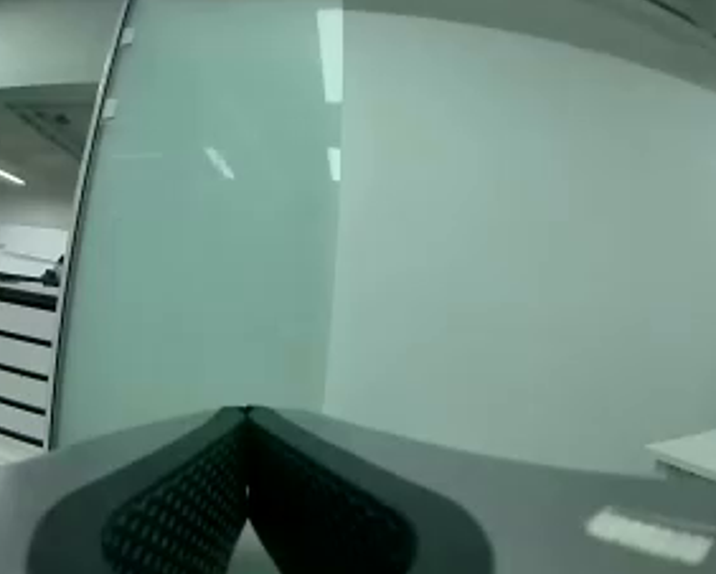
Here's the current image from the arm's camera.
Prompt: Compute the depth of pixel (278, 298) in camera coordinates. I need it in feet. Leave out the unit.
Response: 3.7

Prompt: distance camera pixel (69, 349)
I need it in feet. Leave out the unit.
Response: 3.4

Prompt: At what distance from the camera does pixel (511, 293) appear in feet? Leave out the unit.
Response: 4.8

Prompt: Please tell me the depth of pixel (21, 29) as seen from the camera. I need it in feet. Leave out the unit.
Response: 4.6

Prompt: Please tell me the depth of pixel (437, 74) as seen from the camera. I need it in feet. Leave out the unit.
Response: 4.8

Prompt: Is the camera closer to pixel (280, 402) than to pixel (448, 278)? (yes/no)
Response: yes

